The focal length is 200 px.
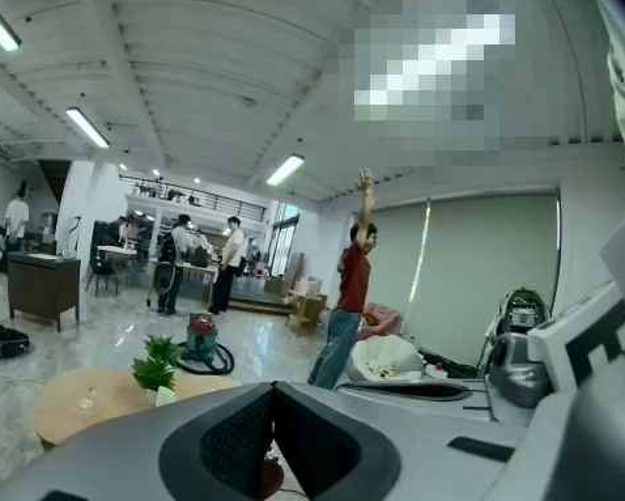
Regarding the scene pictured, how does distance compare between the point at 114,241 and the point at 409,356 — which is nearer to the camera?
the point at 409,356

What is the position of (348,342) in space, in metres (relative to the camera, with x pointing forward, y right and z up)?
(1.476, 0.305, -0.712)

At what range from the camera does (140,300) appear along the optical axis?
2606 millimetres

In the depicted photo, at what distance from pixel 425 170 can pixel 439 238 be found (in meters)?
1.016

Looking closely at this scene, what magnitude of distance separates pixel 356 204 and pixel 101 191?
5.899 m

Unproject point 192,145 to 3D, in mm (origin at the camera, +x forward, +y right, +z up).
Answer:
(2988, -2010, 1952)

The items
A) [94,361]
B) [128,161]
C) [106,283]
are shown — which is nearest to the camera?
[94,361]

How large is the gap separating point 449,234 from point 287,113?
2634mm

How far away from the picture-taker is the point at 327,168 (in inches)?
135.74

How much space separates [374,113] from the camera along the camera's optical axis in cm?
201.7

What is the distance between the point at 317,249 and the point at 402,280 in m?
2.305

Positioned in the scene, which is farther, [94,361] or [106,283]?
[106,283]

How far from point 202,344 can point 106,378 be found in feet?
3.821

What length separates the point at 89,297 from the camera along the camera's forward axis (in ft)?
6.258

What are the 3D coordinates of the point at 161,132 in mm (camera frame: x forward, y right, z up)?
(2507, -2335, 2069)

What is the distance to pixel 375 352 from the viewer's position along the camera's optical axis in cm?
236.7

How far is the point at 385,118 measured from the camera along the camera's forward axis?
2058 millimetres

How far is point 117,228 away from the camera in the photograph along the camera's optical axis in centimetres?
327.3

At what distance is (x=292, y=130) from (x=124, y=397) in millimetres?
2994

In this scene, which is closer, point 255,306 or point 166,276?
point 166,276

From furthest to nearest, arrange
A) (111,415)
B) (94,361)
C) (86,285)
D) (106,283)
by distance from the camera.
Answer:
(106,283), (86,285), (94,361), (111,415)

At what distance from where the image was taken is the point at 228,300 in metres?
3.304

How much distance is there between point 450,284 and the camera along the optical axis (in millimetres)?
2493
